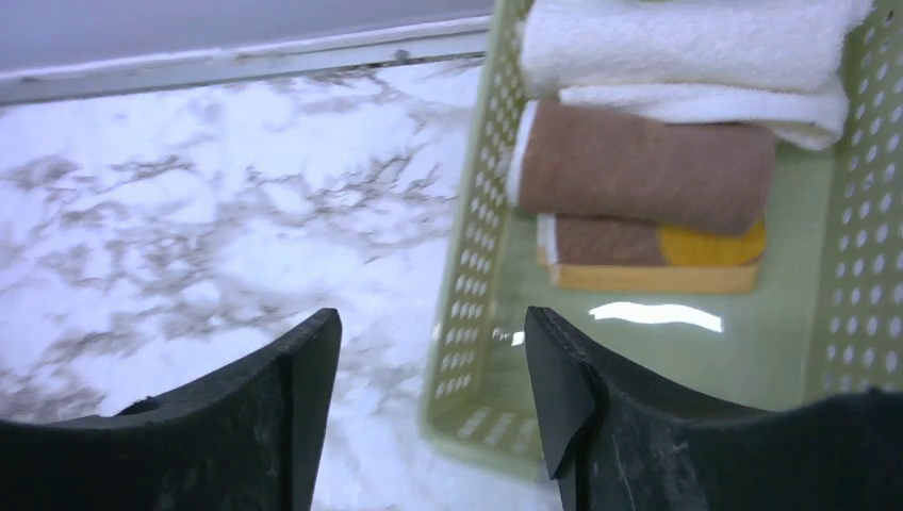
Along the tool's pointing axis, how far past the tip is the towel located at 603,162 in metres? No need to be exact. 0.11 m
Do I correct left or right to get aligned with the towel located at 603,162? right
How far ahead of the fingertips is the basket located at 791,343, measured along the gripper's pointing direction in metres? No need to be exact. 0.05 m
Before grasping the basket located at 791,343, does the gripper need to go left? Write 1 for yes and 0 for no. 0
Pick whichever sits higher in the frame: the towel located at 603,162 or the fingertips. the towel located at 603,162
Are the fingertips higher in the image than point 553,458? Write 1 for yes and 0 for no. 1
